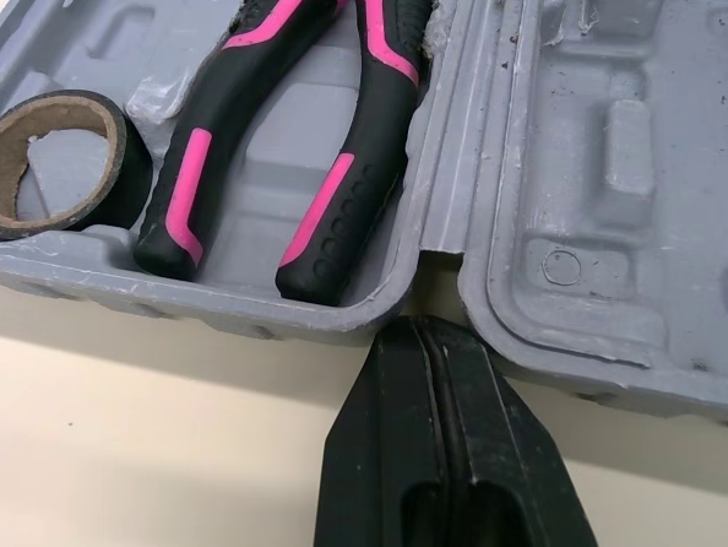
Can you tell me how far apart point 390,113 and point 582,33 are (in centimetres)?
5.7

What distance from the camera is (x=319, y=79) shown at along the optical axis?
0.424 feet

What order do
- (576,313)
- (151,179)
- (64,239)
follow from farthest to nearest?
1. (151,179)
2. (64,239)
3. (576,313)

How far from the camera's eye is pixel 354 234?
9.3 cm

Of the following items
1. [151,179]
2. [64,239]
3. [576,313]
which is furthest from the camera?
[151,179]

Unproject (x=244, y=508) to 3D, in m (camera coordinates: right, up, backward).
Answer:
(-0.023, -0.045, -0.092)

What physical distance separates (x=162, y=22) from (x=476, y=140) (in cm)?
10.6

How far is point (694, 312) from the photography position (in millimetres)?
91

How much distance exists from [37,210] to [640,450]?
141mm

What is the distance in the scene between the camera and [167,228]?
9.6cm

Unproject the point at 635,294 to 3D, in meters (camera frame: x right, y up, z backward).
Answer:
(0.054, -0.004, -0.094)

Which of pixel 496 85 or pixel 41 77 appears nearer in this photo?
pixel 496 85

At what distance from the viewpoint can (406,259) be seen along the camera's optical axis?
84 millimetres

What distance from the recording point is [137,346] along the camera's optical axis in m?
0.108

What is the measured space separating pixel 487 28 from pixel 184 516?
11.9 cm

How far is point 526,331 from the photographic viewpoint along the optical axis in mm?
74

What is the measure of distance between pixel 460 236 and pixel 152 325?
0.072 meters

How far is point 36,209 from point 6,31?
5.0 centimetres

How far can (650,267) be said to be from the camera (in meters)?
0.096

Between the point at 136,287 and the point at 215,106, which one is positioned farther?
the point at 215,106

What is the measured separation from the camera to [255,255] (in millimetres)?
109

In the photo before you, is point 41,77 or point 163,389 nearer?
point 163,389

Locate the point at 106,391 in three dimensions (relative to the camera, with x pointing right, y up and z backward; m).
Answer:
(-0.056, -0.026, -0.105)
